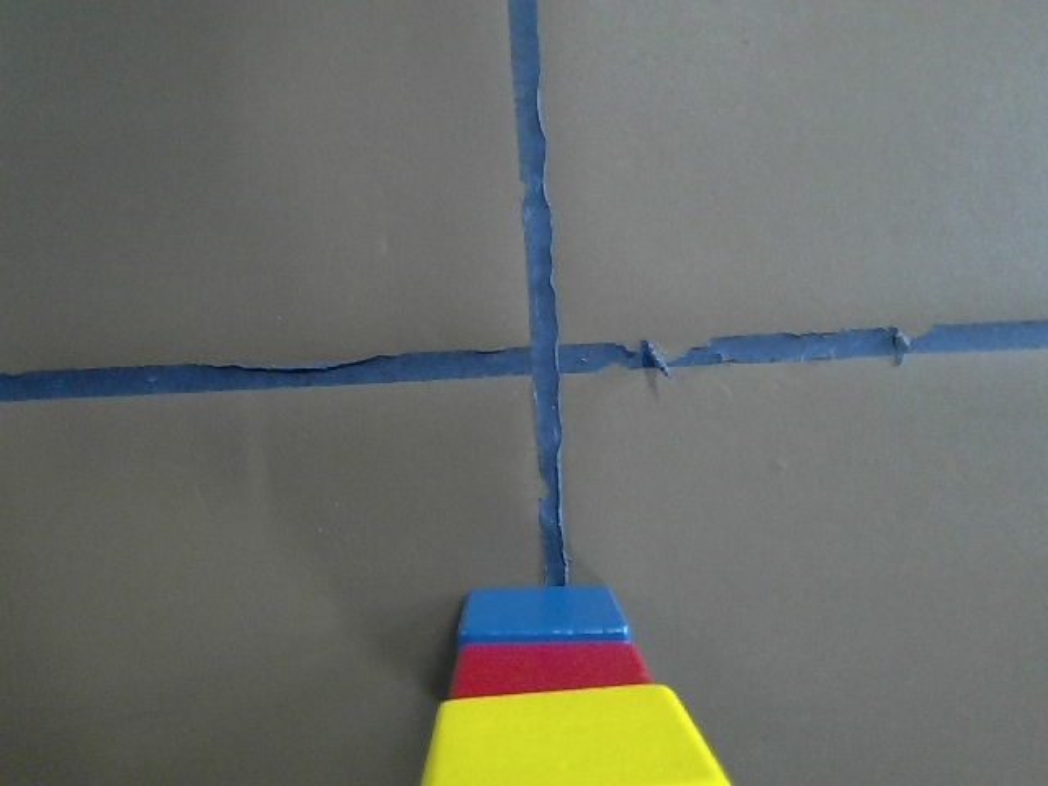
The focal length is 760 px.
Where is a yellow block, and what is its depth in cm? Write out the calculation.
Location: (627, 736)
Opposite edges: (434, 735), (700, 735)
Apparent span = 700 - 434 = 266 px
Actual span ≈ 5.0 cm
Depth = focal length · actual span / apparent span = 760 · 5.0 / 266 = 14.3 cm
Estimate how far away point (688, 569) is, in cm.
26.7
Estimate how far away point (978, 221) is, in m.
0.271
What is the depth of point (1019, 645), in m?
0.271
